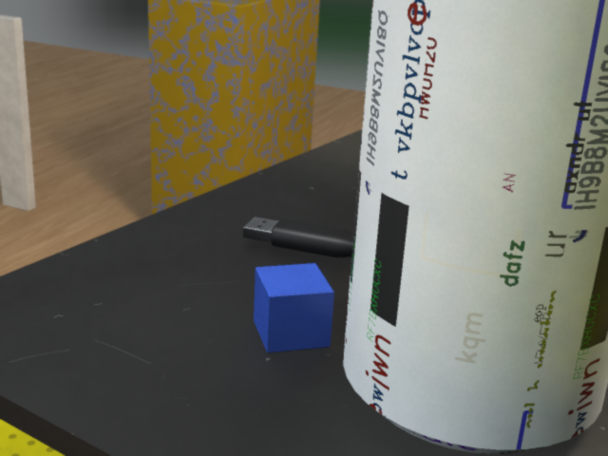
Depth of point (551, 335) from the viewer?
Looks like 19.5 cm.
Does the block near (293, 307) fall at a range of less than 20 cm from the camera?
nope
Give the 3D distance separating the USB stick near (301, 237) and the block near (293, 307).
approx 7.3 cm
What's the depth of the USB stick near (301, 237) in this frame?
The USB stick near (301, 237) sits about 31.9 cm away.
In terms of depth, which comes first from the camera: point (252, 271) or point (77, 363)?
Point (77, 363), I think.
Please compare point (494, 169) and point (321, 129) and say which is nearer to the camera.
Point (494, 169), it seems.
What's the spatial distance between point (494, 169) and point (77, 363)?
That's roughly 13.5 cm.
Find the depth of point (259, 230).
I'd estimate 32.5 cm.
